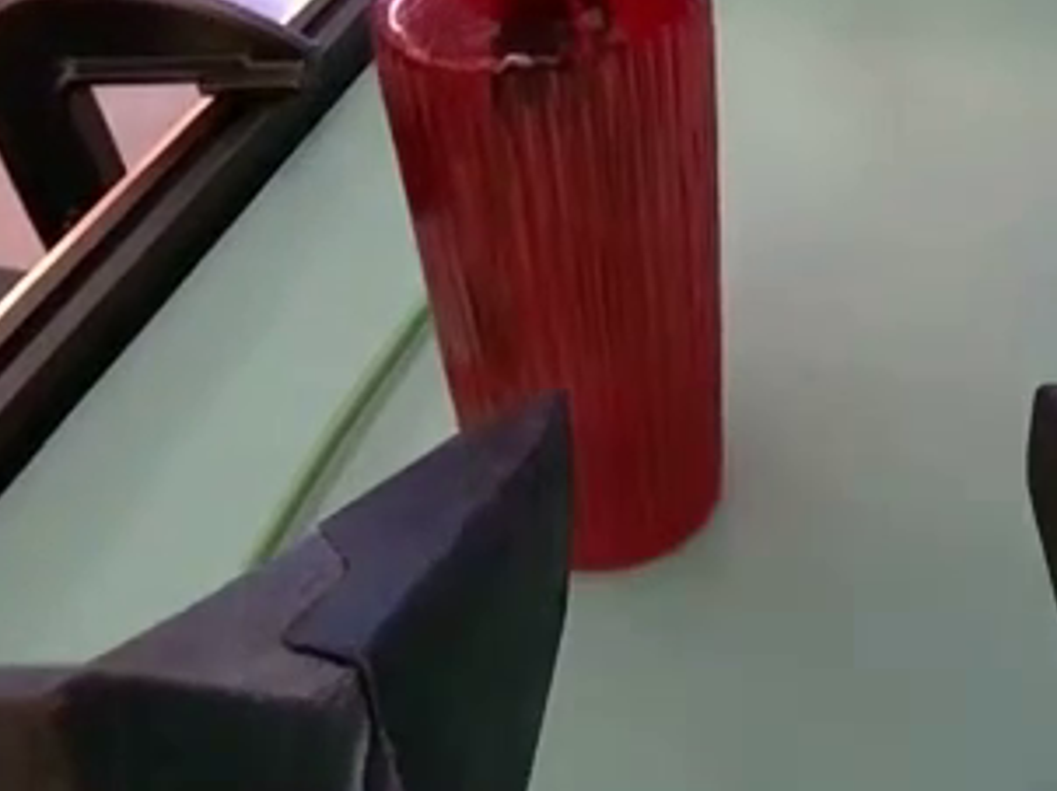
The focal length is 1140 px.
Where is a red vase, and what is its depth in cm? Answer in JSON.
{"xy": [540, 8], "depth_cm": 15.4}
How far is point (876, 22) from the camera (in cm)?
35.9
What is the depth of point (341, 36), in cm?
34.4
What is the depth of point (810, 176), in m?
0.305
